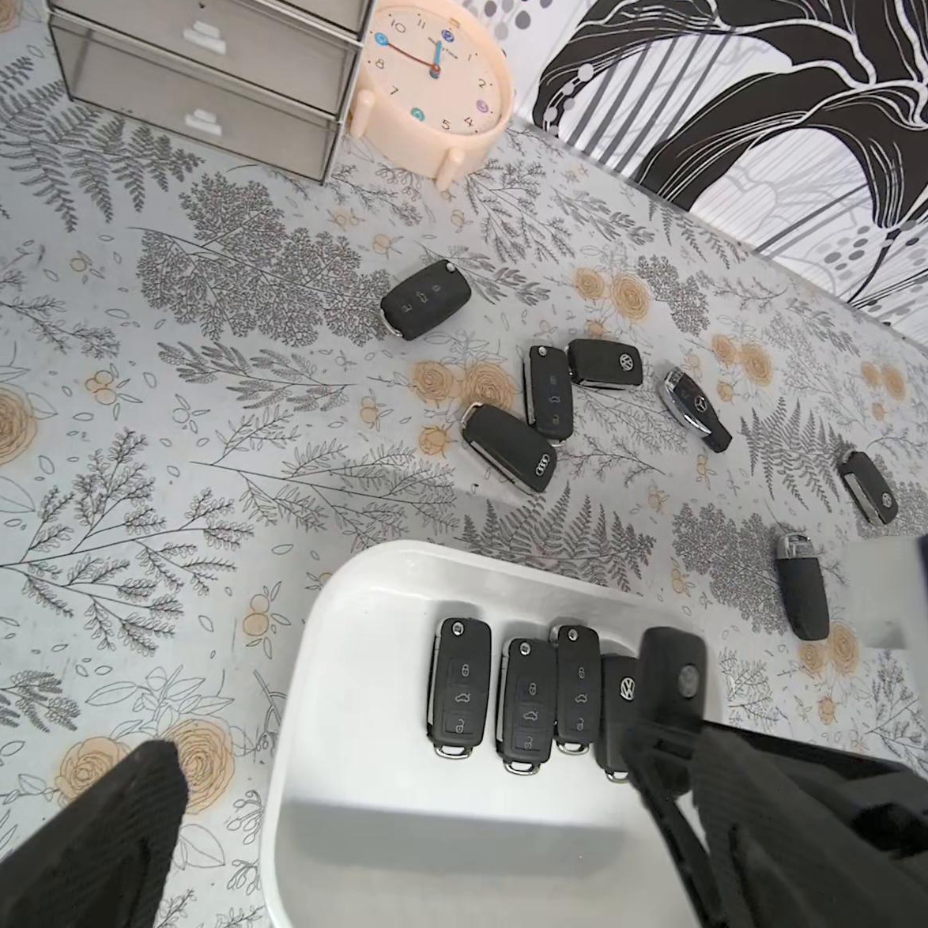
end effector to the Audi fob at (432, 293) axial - 30 centimeters
